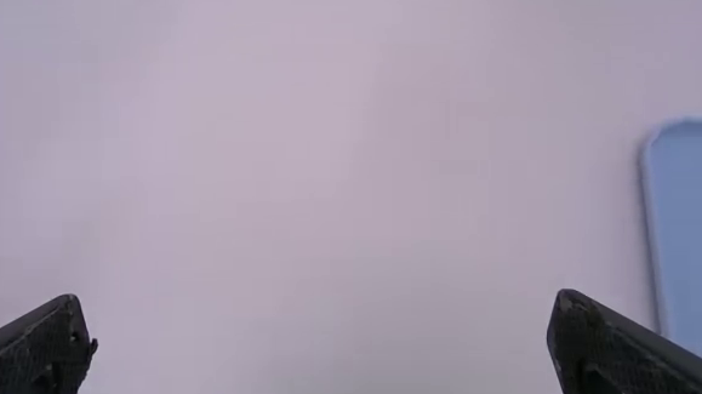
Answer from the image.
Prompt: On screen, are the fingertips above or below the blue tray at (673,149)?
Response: Below

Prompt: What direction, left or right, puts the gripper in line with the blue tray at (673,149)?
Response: Right

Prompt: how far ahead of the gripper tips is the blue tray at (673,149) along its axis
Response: About 0.186 m

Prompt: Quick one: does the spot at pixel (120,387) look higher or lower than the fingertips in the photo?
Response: Lower

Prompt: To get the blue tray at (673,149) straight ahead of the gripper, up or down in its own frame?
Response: Down

